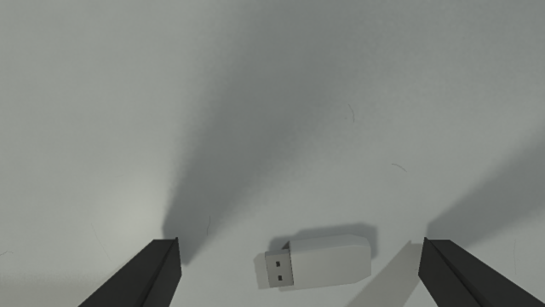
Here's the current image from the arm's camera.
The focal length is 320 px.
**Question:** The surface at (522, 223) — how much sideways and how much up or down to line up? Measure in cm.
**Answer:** right: 8.2 cm, up: 1.0 cm

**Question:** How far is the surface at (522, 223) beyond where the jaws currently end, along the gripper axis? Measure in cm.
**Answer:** approximately 0.5 cm

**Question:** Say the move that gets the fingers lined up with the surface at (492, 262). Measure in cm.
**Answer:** right: 7.5 cm, down: 0.7 cm

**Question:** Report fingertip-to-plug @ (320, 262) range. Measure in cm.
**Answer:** approximately 0.8 cm

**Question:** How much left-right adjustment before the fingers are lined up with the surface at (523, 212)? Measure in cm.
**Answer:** right: 8.1 cm

